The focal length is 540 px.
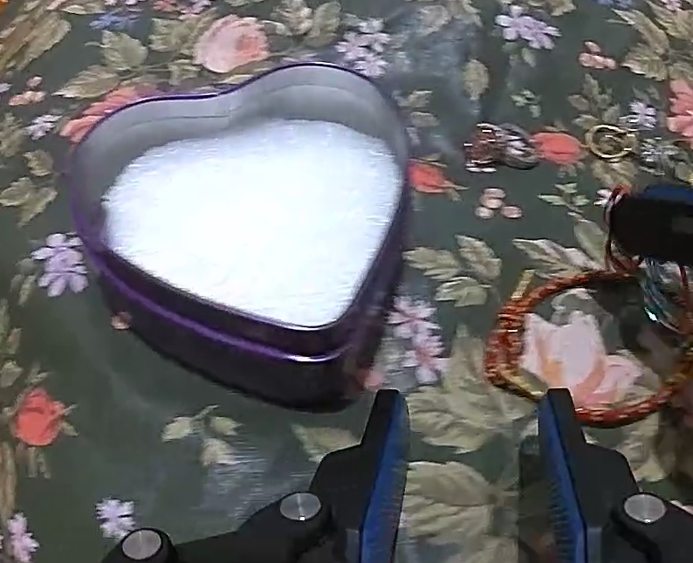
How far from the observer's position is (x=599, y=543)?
0.214 ft

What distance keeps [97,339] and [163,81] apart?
11.9 cm

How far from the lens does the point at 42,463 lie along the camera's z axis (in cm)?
12.6

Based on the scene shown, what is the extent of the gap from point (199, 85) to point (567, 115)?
15.7cm

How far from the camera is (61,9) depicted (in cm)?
24.2

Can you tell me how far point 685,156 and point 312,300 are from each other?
0.186 m

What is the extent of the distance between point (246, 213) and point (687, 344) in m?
0.141

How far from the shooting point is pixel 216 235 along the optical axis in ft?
0.449

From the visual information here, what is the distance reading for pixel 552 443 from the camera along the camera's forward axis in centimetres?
9.4

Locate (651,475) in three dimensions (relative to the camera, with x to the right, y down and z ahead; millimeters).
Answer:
(81, 55, 123)

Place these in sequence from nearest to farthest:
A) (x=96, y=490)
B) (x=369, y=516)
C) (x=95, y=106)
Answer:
(x=369, y=516), (x=96, y=490), (x=95, y=106)

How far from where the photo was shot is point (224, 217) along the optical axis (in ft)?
0.460

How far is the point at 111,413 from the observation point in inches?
5.15

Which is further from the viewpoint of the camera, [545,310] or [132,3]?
[132,3]

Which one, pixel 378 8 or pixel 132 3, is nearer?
pixel 378 8

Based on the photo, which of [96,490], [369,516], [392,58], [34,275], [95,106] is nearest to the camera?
[369,516]

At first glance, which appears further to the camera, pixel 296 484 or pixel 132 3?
pixel 132 3

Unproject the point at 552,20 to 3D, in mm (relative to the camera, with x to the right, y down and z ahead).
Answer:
(92, -125, 219)

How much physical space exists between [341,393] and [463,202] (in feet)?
0.266

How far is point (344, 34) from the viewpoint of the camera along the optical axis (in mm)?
219

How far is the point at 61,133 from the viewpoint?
18.5 cm

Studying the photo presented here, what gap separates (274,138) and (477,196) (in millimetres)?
73

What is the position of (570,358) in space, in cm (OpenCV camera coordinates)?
(6.5, 2.3, 14.6)
